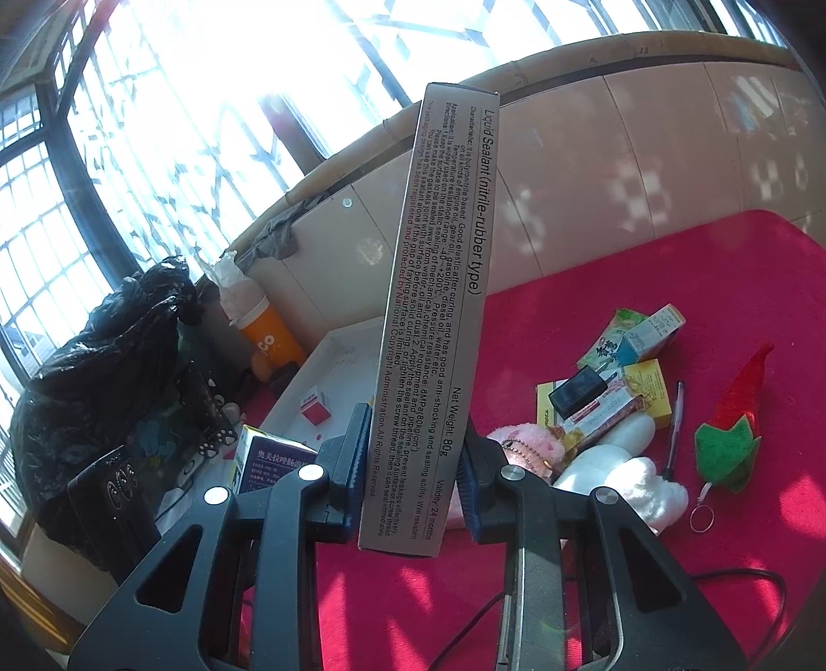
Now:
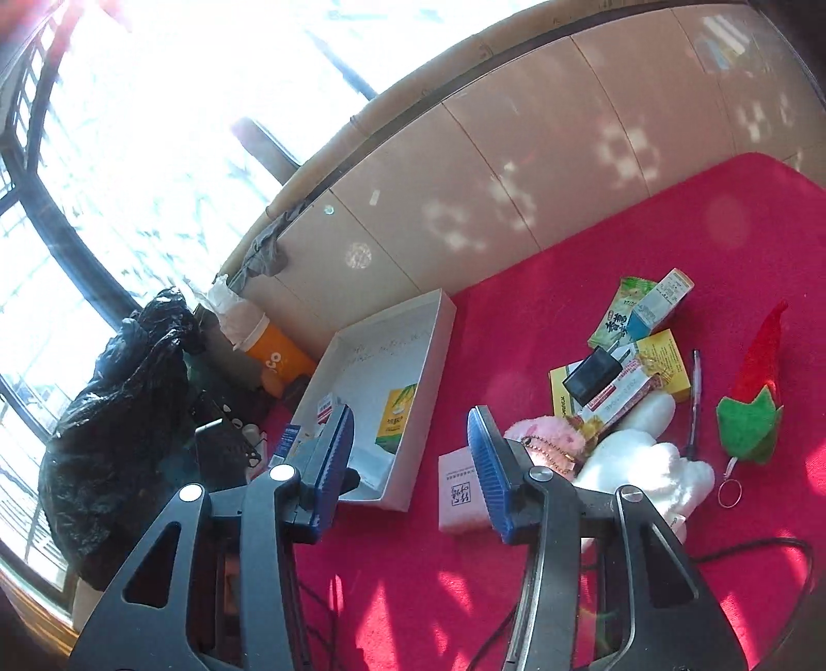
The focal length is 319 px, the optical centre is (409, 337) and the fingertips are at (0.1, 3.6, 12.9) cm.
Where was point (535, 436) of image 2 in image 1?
[516, 440]
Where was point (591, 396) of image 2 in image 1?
[575, 409]
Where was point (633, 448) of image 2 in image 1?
[611, 462]
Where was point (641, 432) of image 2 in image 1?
[620, 448]
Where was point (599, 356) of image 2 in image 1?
[586, 374]
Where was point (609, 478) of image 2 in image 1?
[585, 486]
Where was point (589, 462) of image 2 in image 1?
[566, 471]
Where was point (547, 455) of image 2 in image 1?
[527, 459]
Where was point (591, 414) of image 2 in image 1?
[573, 426]
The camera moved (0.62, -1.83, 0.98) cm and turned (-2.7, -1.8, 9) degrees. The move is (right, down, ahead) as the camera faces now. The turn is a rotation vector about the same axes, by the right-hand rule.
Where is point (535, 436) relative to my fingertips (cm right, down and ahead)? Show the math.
In image 1: (516, 440)
Lens distortion: too large to triangulate
Estimated depth: about 19.8 cm
Right of the camera: about 8.6 cm
Down from the camera: about 6.8 cm
From the fingertips = (right, down, depth) - fingertips = (8.6, 6.8, 19.8) - (0.1, 3.6, 12.9) = (8.5, 3.2, 6.9) cm
Between the fingers? no
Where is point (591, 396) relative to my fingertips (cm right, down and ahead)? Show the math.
In image 1: (575, 409)
Lens distortion: too large to triangulate
Estimated depth: about 20.2 cm
Right of the camera: about 13.3 cm
Down from the camera: about 4.3 cm
From the fingertips = (right, down, depth) - fingertips = (13.3, 4.3, 20.2) - (0.1, 3.6, 12.9) = (13.2, 0.7, 7.3) cm
Between the fingers? no
